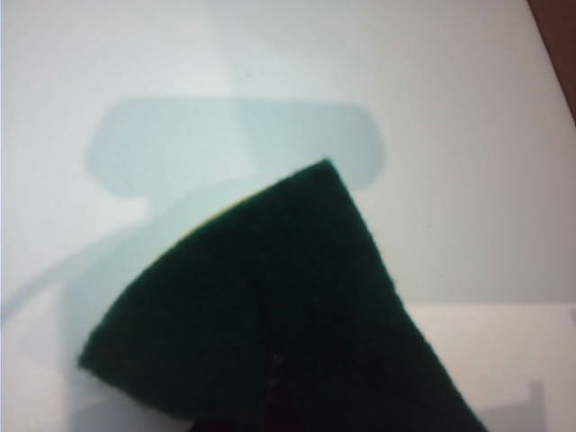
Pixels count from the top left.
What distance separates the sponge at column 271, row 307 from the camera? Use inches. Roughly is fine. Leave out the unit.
3
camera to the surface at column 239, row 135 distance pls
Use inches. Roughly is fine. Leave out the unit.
4
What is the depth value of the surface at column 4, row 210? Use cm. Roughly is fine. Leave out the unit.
10
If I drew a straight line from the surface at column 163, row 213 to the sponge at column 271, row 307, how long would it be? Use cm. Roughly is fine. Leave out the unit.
4
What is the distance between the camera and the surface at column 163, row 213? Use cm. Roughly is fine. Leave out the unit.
10
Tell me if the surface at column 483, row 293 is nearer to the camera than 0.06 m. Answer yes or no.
no
